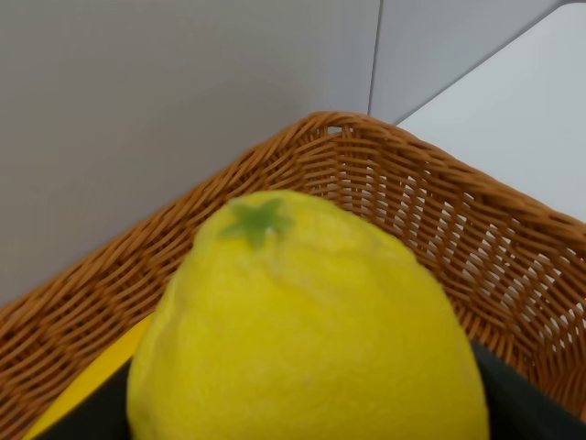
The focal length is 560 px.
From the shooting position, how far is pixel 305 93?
0.288 meters

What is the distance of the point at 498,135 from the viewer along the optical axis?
0.349 metres

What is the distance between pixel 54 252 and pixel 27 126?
61 mm

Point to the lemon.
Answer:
(308, 324)

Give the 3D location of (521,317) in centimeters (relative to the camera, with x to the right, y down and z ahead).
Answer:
(10.0, 4.4, 24.6)

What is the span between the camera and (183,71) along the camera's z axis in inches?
8.95

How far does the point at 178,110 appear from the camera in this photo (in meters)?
0.237

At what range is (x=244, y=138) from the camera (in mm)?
276

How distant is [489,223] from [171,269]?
0.144 m

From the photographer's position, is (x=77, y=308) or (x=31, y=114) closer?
(x=31, y=114)

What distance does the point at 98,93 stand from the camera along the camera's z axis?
0.679 ft

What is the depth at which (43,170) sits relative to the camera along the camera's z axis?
0.211 metres

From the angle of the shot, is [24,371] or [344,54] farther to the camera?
[344,54]

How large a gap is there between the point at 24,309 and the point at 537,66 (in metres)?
0.353

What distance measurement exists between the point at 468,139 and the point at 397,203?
98 mm

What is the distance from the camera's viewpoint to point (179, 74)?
22.7 centimetres

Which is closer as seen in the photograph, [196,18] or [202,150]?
[196,18]

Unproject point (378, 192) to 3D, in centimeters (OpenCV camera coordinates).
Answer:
(4.4, -1.3, 28.7)
